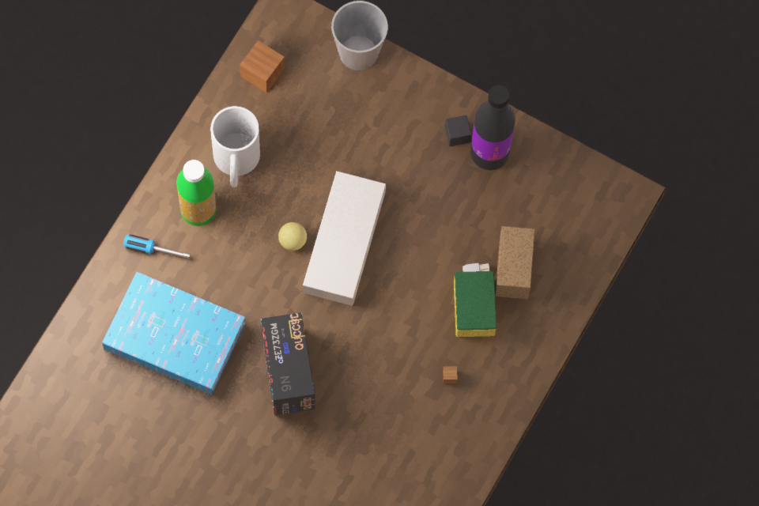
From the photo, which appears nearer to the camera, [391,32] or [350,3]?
[350,3]

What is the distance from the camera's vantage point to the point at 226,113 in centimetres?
424.7

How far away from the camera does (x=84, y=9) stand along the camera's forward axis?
5330 millimetres

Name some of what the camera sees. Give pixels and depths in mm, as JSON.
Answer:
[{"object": "block", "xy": [262, 66], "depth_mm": 4319}]

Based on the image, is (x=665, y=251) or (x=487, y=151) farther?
(x=665, y=251)

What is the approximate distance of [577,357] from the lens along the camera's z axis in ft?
16.803

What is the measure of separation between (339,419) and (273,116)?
49.4cm

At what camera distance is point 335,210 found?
425.6cm

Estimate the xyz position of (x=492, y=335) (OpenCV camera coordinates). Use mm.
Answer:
(169, 124, 4230)

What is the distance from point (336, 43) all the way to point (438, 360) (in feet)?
1.673

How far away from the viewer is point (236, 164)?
13.861 feet

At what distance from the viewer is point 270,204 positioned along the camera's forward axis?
169.17 inches

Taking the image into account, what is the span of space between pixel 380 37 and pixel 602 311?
1011mm

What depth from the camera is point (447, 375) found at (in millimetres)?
4191

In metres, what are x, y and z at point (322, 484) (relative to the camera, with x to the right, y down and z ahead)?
(-0.084, 0.340, 4.154)

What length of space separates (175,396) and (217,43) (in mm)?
1273

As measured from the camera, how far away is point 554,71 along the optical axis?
5.307m
